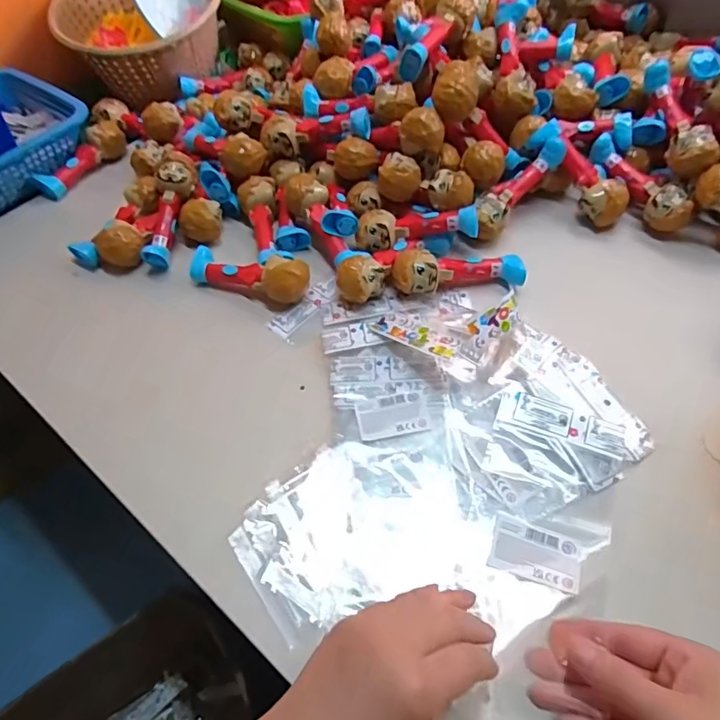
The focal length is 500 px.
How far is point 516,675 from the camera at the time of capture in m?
0.321

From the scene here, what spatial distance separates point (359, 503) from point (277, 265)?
23.2 cm

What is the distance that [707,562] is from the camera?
45.1 cm

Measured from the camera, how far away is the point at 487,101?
58.3cm

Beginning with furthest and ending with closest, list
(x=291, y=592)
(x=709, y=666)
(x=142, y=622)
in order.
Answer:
(x=142, y=622), (x=291, y=592), (x=709, y=666)

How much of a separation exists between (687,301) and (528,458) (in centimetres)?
25.4

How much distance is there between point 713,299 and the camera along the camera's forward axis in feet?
1.585

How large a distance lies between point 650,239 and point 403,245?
0.261 meters

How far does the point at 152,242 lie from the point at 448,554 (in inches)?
16.69

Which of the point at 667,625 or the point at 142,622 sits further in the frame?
the point at 142,622

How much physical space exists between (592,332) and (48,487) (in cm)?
140.3

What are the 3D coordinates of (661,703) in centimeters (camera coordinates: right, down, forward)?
(15.7, 17.8, 26.1)

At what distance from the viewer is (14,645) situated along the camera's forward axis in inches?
53.56

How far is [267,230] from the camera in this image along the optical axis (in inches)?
21.37

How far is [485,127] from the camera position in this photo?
0.530 meters

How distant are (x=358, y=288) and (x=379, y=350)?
6.2 centimetres

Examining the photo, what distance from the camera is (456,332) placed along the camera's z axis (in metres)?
0.470

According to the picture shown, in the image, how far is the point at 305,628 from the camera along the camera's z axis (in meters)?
0.343

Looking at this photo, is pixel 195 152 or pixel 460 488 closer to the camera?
pixel 460 488

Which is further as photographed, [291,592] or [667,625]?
[667,625]

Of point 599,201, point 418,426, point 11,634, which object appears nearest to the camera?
point 418,426

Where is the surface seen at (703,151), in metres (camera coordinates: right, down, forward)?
(0.333, -0.202, 0.488)

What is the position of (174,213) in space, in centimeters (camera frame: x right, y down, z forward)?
(-20.0, -15.8, 54.3)
